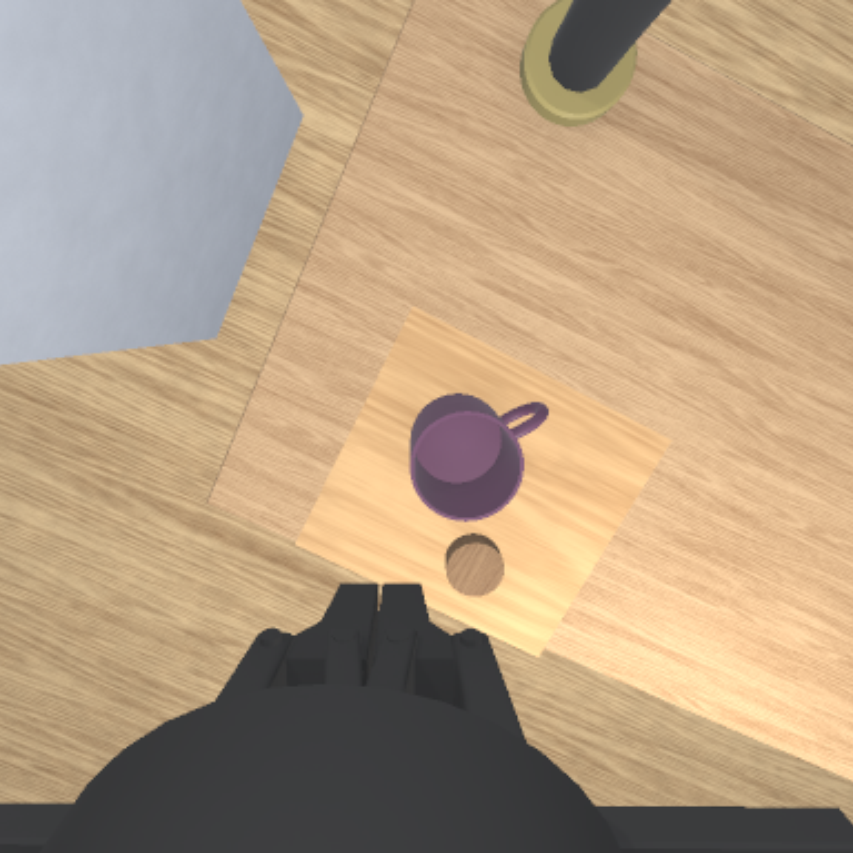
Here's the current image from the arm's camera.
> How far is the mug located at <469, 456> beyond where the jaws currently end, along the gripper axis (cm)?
36.9
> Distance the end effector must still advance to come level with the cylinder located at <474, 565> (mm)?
350
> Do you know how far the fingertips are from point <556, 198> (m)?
0.433
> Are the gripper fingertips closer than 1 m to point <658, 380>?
yes
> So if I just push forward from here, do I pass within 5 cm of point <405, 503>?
no
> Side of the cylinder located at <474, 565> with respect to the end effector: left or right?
right
